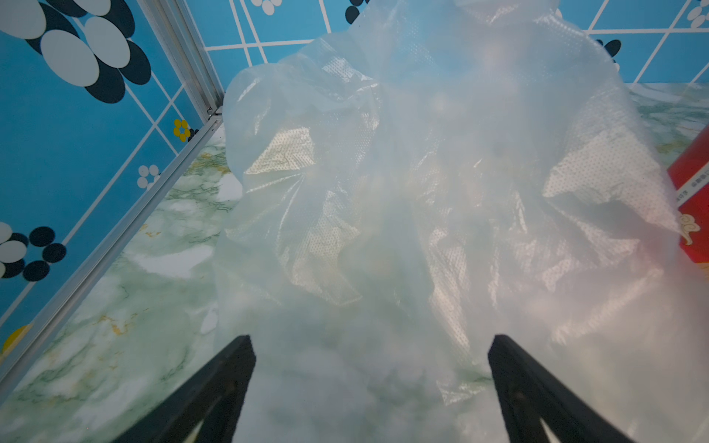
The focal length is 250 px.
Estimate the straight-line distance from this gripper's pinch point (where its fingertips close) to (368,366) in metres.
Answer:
0.073

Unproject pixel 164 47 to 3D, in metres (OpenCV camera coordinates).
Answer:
(-0.259, -0.193, 0.317)

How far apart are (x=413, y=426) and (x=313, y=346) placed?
0.234 feet

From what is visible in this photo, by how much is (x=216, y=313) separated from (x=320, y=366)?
0.278ft

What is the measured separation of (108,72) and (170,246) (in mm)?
193

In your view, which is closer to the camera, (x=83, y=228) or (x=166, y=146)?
(x=83, y=228)

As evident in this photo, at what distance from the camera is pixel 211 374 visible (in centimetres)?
7.3

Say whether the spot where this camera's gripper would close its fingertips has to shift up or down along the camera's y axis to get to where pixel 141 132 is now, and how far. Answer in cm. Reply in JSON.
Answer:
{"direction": "up", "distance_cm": 13.4}

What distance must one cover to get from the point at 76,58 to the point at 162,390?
11.41 inches

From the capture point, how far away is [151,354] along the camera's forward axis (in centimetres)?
16.2

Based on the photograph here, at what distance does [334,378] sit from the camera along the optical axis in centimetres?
15.1

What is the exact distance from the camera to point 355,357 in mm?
158

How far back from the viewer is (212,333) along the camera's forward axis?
170 millimetres

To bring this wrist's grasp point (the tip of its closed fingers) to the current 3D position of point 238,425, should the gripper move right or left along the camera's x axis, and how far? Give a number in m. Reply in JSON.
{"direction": "left", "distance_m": 0.071}

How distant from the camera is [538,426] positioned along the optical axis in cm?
7.6

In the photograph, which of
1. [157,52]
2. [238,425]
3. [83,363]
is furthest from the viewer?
[157,52]

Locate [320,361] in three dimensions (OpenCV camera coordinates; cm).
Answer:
(-2.9, 9.1, 15.7)

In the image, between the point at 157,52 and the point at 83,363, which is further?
the point at 157,52

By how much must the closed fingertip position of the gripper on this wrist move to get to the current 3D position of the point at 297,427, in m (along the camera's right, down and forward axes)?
(-0.038, 0.064, 0.042)

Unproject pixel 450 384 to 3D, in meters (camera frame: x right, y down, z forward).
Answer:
(0.051, 0.098, 0.148)

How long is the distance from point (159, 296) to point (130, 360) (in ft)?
0.132

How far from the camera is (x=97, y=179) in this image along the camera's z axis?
0.806 ft

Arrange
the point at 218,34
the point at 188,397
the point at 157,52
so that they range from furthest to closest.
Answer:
the point at 218,34 → the point at 157,52 → the point at 188,397

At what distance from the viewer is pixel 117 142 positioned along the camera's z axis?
0.867 feet

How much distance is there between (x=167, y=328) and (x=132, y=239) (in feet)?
0.374

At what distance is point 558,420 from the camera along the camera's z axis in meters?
0.063
